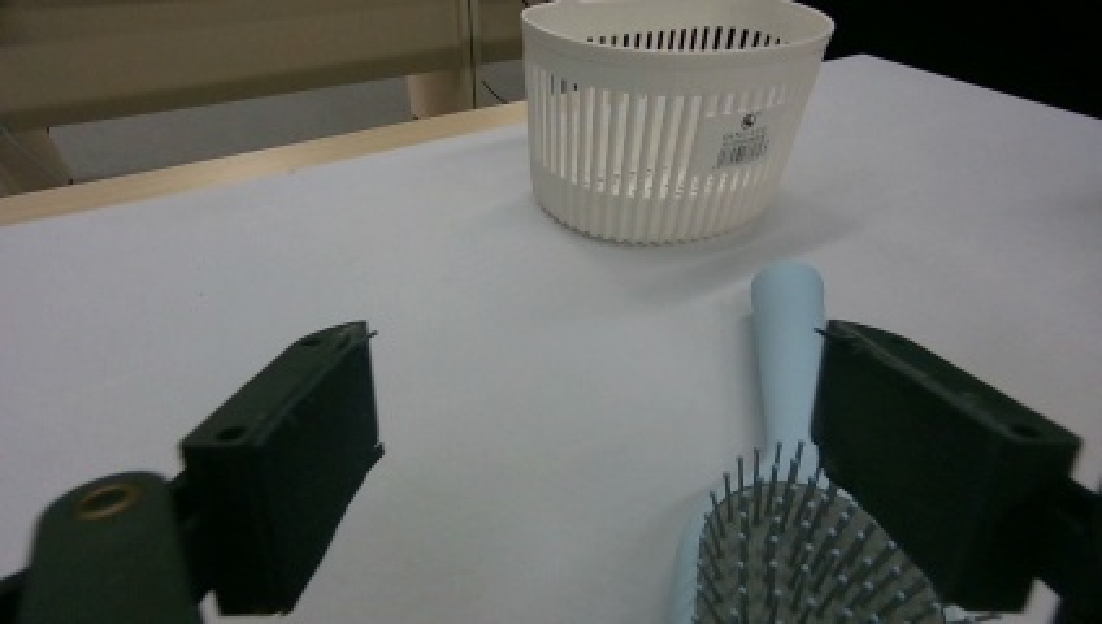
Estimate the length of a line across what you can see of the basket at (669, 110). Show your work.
True size ~ 13.9 cm
Opposite edges: (528, 122), (801, 122)
Apparent size = 801 - 528 = 273 px
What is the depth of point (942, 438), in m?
0.072
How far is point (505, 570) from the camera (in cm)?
17.0
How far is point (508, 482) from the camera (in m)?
0.194
